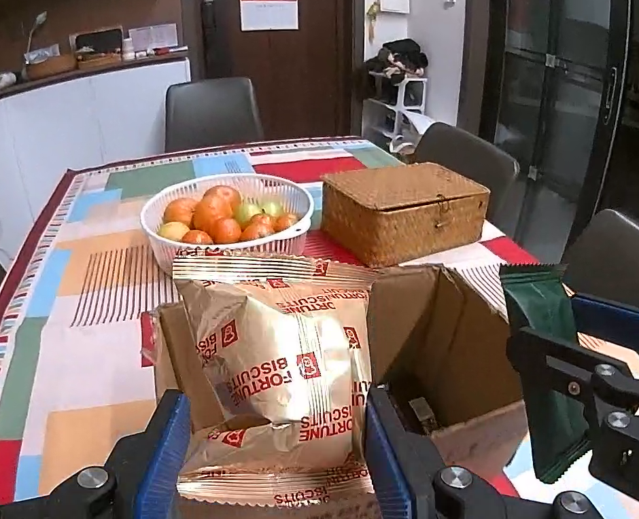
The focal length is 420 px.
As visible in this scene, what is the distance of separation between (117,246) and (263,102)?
194.8 centimetres

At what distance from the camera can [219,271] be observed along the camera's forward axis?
0.393ft

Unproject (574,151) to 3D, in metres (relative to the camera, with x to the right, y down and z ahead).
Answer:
(1.030, -0.447, 1.412)

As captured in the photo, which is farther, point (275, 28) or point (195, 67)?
point (275, 28)

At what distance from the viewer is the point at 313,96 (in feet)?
8.023

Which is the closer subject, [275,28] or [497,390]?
[497,390]

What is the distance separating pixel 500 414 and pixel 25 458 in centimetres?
40.7

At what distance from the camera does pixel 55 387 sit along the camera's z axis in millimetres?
376

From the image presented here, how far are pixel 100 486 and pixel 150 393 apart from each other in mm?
362

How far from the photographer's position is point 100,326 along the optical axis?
470 mm

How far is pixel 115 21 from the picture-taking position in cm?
166.8

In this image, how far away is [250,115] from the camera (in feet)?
5.388

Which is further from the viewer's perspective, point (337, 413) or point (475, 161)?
point (475, 161)

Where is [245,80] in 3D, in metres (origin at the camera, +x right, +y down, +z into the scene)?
(-0.298, -0.767, 1.644)

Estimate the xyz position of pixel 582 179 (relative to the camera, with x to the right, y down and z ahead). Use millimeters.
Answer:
(1051, -336, 1406)

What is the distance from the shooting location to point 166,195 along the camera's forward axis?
655mm

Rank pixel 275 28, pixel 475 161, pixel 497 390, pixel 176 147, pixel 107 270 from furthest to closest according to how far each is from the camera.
pixel 275 28 > pixel 176 147 > pixel 475 161 > pixel 107 270 > pixel 497 390

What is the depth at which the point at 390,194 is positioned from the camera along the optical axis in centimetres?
60.7

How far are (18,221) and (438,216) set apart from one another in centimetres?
178.0

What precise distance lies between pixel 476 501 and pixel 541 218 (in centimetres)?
189.5

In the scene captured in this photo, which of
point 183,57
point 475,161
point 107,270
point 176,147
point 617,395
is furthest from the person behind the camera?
point 183,57

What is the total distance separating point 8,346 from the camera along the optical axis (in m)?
0.410

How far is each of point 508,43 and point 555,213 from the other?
80.0cm
